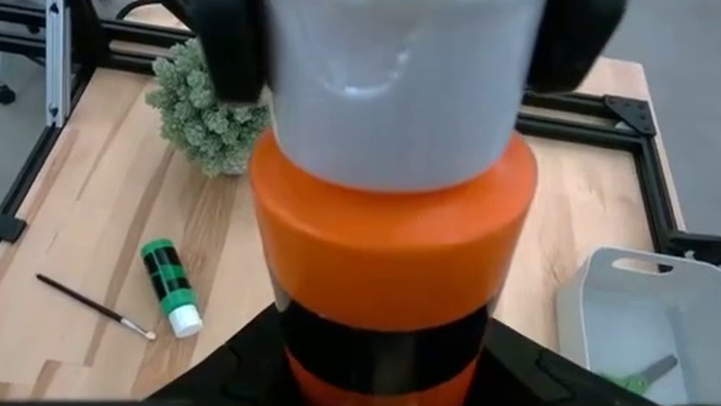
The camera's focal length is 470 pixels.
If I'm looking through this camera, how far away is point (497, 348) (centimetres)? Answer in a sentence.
Seen from the camera, point (497, 348) lies at a depth of 7.5cm.

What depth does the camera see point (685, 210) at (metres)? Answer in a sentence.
Along the camera's viewing axis, point (685, 210) is 1.737m out.

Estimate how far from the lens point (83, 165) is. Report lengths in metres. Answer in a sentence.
Point (83, 165) lies at roughly 0.530m from the camera.

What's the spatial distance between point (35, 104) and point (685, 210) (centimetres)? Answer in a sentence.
The distance separating point (35, 104) and point (685, 210) is roughly 231.7cm.

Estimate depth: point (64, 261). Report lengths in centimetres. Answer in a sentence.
Relative to the camera, point (64, 261) sits at a depth of 46.5cm.

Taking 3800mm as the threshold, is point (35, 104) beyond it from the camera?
No

